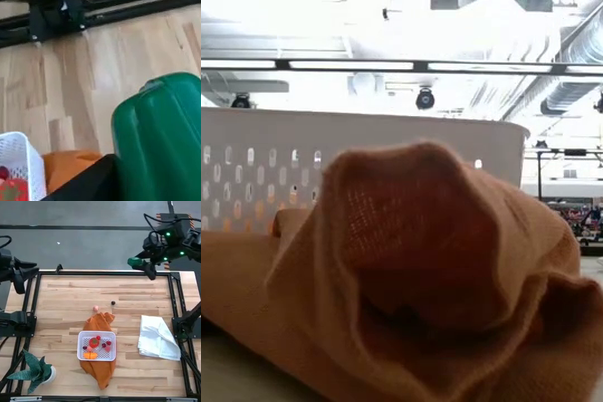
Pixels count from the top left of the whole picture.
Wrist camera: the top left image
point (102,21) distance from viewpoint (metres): 0.772
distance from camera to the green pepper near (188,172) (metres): 0.080
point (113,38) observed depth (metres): 0.747
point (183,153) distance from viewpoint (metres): 0.082
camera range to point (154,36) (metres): 0.725
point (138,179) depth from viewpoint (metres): 0.087
